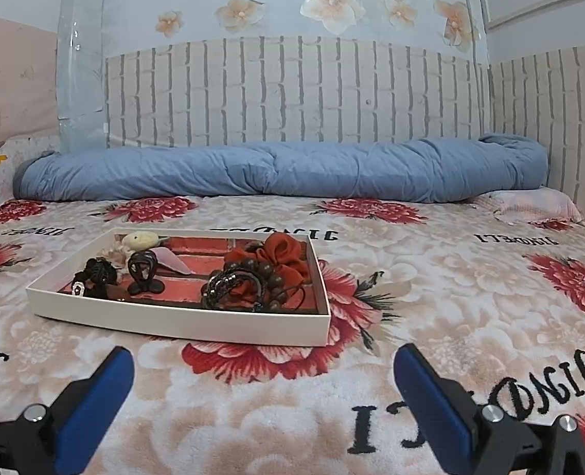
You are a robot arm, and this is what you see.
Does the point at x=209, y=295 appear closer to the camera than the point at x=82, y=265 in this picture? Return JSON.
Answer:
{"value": true}
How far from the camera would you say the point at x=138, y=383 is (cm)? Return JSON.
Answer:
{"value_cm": 21.1}
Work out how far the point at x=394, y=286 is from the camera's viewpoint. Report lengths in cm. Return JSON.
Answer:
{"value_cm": 39.8}
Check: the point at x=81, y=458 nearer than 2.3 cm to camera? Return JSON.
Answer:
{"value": false}
